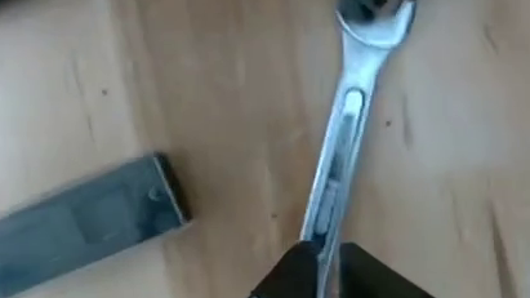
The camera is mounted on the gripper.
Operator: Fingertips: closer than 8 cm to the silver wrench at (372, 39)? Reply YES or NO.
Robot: YES
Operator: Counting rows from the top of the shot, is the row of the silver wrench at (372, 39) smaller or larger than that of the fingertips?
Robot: smaller
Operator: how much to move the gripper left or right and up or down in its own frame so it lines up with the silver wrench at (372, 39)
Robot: right 1.4 cm, up 5.3 cm
